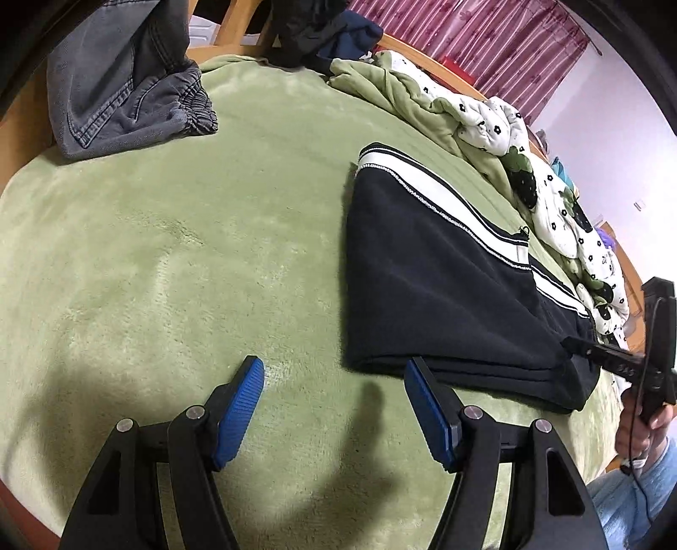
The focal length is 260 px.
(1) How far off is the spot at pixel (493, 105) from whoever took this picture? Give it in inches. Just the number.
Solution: 21.3
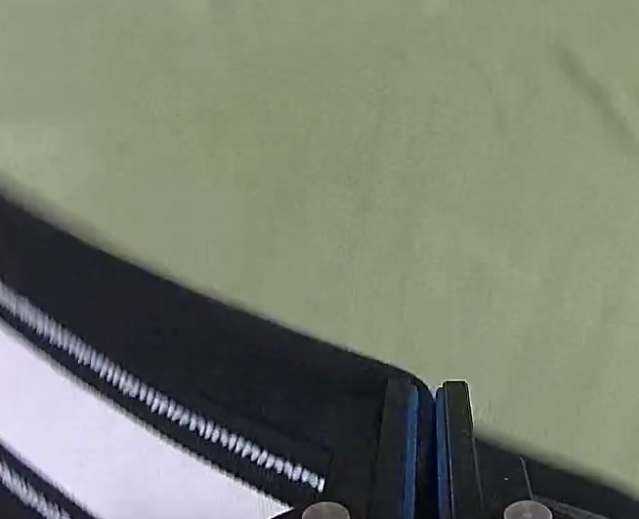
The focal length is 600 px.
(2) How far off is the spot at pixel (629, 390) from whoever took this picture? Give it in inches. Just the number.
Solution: 6.5
